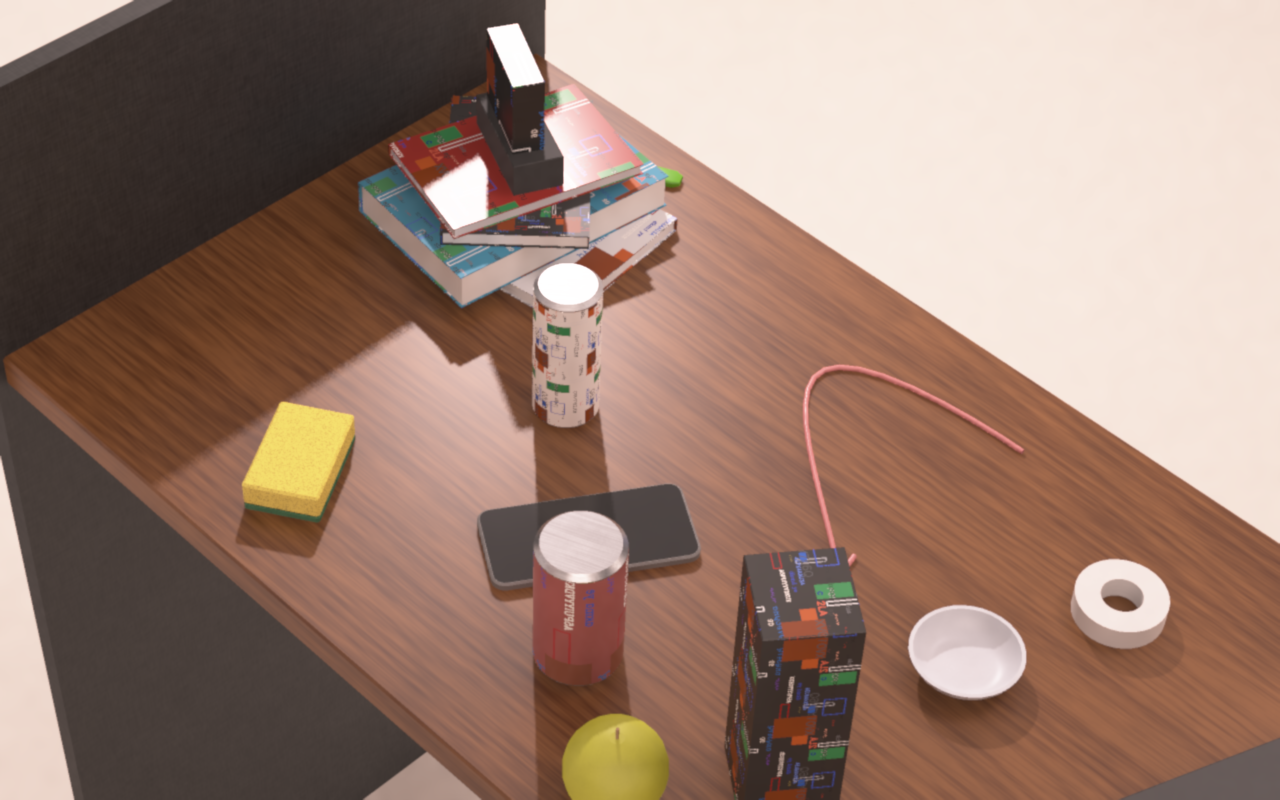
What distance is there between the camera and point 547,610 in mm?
1731

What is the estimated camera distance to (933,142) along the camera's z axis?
368.0cm

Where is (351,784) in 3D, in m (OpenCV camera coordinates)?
(-0.323, 0.430, 2.781)

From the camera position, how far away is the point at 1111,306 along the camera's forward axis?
344.3 centimetres

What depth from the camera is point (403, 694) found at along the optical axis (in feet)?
5.814

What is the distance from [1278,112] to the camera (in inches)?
148.04

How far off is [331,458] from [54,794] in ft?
3.568

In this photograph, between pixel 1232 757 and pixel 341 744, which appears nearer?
pixel 1232 757

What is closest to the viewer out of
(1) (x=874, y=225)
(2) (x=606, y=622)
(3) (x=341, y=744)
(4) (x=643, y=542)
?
(2) (x=606, y=622)

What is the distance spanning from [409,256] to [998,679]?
0.621m

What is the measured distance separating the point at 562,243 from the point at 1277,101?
2.049 m

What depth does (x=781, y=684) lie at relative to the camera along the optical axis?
1588 millimetres

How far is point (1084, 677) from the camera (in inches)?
71.08

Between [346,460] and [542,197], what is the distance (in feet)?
0.934

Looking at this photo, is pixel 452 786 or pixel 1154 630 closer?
pixel 1154 630

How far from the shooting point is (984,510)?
1.917m

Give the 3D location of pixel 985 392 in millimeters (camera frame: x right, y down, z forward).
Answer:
(279, -6, 2008)

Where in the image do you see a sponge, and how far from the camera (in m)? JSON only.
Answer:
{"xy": [299, 462], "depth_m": 1.889}
